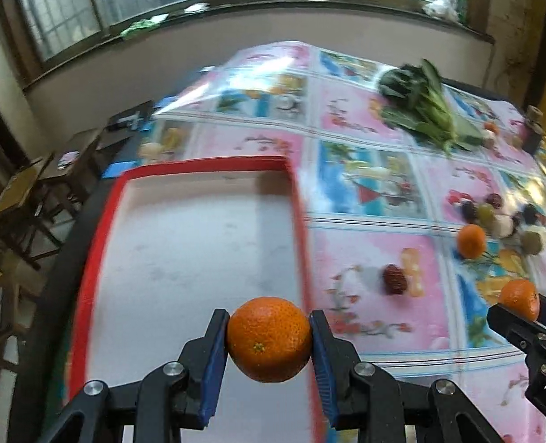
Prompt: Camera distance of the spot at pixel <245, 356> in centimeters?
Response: 8.7 centimetres

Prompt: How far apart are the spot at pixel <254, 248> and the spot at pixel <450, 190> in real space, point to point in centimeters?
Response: 24.4 centimetres

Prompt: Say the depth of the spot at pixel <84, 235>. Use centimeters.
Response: 28.3 centimetres

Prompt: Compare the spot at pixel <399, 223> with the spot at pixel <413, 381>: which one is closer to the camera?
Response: the spot at pixel <413, 381>

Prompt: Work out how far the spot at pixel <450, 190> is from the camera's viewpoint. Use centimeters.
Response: 28.5 centimetres

